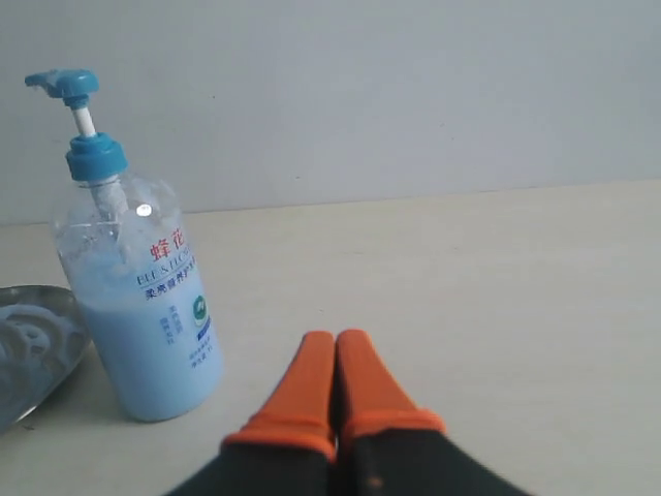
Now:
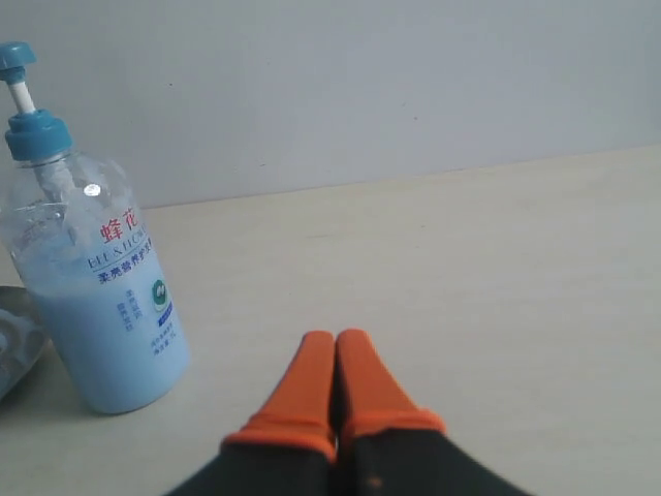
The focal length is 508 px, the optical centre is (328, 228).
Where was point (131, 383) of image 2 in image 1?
[169, 394]
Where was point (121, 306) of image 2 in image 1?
[164, 321]
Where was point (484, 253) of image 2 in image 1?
[517, 281]
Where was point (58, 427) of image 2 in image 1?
[97, 430]
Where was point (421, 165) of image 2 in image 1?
[456, 185]
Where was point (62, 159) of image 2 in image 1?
[117, 180]
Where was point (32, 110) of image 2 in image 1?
[92, 133]
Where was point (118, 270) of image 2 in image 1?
[164, 287]
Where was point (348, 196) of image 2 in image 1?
[381, 213]
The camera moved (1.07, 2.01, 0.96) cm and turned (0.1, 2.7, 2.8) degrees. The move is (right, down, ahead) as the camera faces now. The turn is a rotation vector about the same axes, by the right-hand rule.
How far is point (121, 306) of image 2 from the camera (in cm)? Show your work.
Same point in image 1: (164, 321)
Lens distortion: small
With the camera's turn undone = (164, 321) rotated by (-0.1, -2.7, -2.8) degrees = (142, 332)
Parallax in y = 332 - 306 = 26 px
Pixels from centre = 332 - 228 = 104 px
Depth = (focal length * move down - pixels from centre * move ahead) / parallax = (508 * 2.01 - 104 * 0.96) / 26 = (1021.08 - 99.84) / 26 = 921.24 / 26 = 35.4 cm
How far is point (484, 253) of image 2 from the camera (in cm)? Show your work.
Same point in image 1: (517, 281)
Lens distortion: small
With the camera's turn undone = (517, 281) rotated by (-0.1, -2.7, -2.8) degrees = (493, 272)
Parallax in y = 272 - 253 = 19 px
Pixels from centre = 272 - 228 = 44 px
Depth = (focal length * move down - pixels from centre * move ahead) / parallax = (508 * 2.01 - 44 * 0.96) / 19 = (1021.08 - 42.24) / 19 = 978.84 / 19 = 51.5 cm
